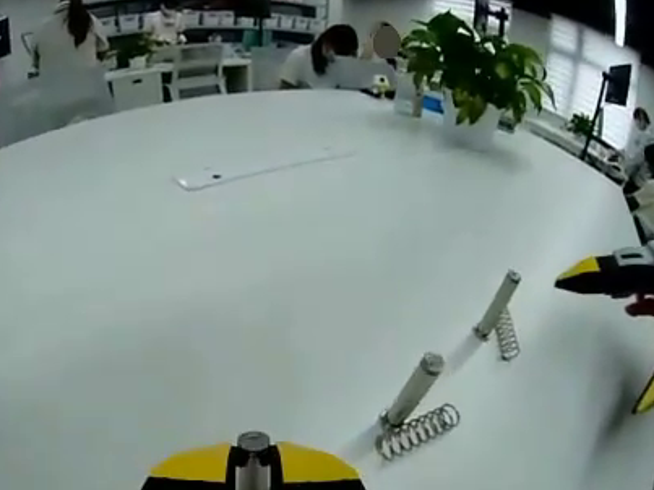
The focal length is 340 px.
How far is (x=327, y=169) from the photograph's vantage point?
482mm

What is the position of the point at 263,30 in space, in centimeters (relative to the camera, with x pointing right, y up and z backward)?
(-61.1, 258.1, -347.1)

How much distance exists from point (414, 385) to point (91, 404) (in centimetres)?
17.6

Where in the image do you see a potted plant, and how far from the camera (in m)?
(477, 77), 0.660 m

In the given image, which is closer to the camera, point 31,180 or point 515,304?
point 515,304

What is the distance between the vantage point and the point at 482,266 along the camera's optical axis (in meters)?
0.331

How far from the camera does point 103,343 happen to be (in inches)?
7.21

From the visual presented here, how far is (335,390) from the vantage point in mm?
189

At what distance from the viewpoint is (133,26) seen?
3562mm

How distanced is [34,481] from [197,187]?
0.347m

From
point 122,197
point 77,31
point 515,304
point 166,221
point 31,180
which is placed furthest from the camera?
point 77,31

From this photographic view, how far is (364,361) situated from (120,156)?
0.487 m

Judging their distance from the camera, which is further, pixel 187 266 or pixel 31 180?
pixel 31 180

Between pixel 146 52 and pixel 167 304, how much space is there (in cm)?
348.6

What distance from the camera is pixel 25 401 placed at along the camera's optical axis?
0.130m

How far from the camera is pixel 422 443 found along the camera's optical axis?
166 millimetres

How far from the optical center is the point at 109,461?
12.2 centimetres

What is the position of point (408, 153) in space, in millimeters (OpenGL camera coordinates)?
(156, 173, -623)
